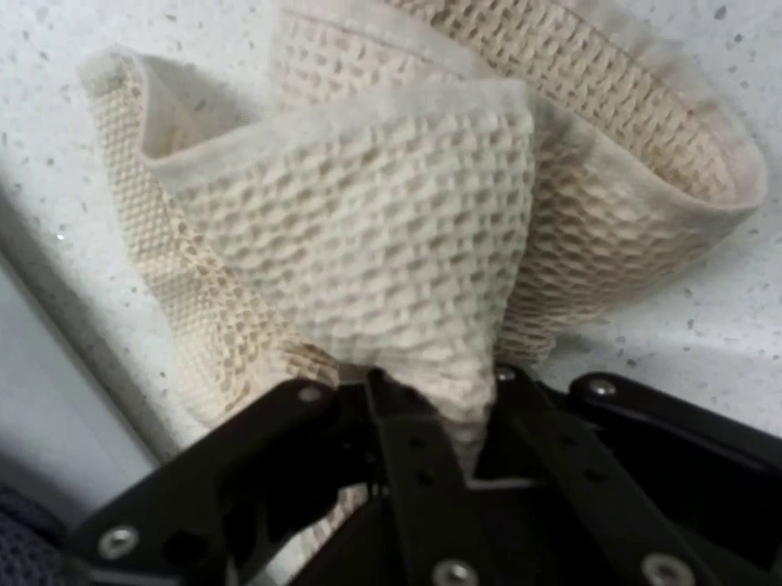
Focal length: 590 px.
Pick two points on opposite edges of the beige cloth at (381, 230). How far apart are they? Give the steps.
Physical span: about 16.1 cm
Edge pixels: (158, 300), (738, 121)
Span in the image = sqrt((738 - 158)^2 + (300 - 121)^2) = 607 px
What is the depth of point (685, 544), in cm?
7.4
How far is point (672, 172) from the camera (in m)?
0.150
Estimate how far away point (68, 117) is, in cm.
17.3
